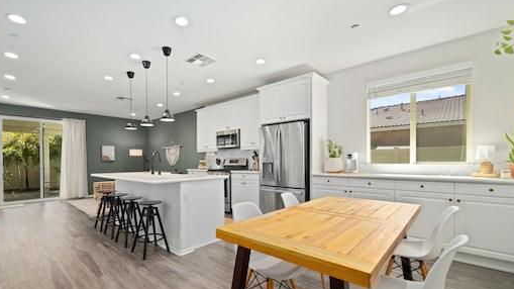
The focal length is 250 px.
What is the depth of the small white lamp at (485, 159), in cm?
291.2
